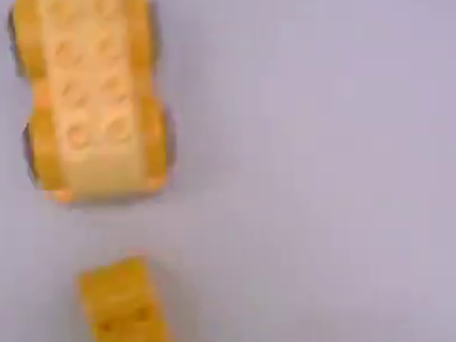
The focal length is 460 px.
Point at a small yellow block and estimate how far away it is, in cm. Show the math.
Location: (128, 328)
Edge pixels: (96, 340), (163, 316)
Size in the image = √((163 - 96)² + (340 - 316)²) = 71 px
Real size ≈ 3.1 cm
Depth = focal length · real size / size in the image = 460 · 3.1 / 71 = 20.1 cm
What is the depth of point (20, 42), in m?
0.185
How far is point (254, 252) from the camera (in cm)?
23.0
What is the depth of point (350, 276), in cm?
23.8
